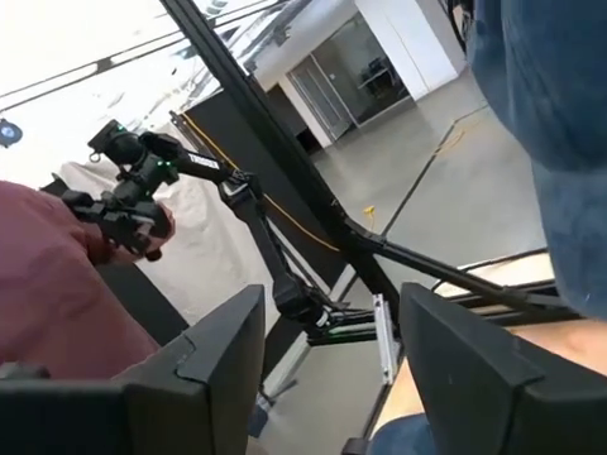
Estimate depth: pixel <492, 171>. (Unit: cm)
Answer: Its depth is about 334.9 centimeters.
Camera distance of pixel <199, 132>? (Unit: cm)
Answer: It's 286.7 centimeters away.
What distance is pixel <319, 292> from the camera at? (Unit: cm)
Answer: About 98.0 centimeters.
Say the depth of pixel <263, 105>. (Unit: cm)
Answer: Maybe 66.4 centimeters.
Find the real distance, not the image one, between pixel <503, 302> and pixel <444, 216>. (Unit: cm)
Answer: Looks like 269.5 centimeters.
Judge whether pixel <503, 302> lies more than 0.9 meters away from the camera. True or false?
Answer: false
